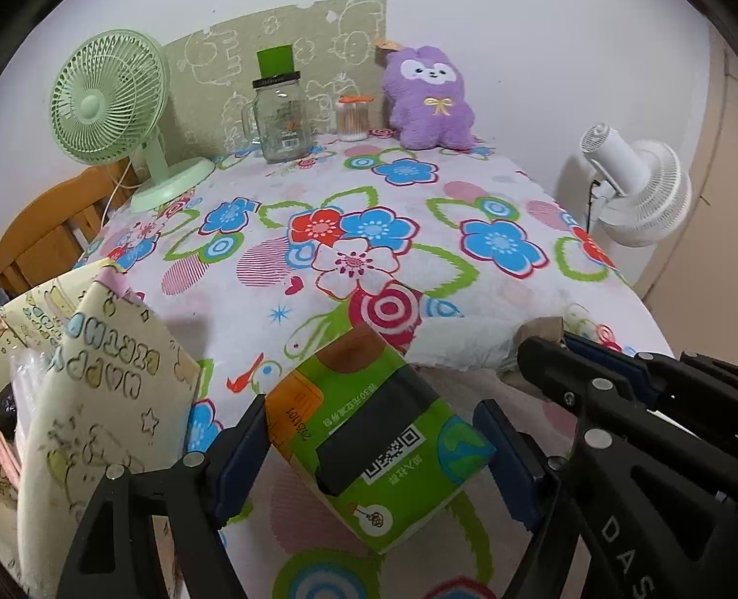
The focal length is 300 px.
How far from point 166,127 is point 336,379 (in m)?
0.64

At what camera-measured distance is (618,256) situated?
0.83m

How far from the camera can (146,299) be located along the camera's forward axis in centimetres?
22.5

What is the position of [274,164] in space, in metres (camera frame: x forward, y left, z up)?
(0.415, 0.146, 0.211)

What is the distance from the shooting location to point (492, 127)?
0.53 meters

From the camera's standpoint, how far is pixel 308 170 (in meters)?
0.38

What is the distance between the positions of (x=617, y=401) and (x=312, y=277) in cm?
20.4

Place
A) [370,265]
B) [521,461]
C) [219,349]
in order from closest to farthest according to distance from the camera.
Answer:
[521,461] → [219,349] → [370,265]

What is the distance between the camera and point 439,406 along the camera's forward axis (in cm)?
9.4

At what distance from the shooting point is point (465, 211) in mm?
280

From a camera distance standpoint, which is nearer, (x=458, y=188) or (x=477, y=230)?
(x=477, y=230)

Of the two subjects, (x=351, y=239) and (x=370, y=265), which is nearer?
(x=370, y=265)

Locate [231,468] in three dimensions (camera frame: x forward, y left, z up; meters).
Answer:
(0.068, 0.039, -0.046)

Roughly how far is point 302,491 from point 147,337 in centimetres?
10.8

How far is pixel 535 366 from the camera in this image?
0.337 ft

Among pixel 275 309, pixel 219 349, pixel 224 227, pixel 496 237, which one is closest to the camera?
pixel 219 349

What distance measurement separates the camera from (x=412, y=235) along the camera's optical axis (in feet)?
0.83

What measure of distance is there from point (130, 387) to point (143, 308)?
40 millimetres

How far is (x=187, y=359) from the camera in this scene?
0.507ft

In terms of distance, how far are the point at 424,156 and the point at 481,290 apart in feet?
0.91

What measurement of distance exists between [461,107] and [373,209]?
27.5cm

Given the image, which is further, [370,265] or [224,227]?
[224,227]

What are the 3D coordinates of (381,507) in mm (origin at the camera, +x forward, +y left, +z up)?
(74, -4, -62)
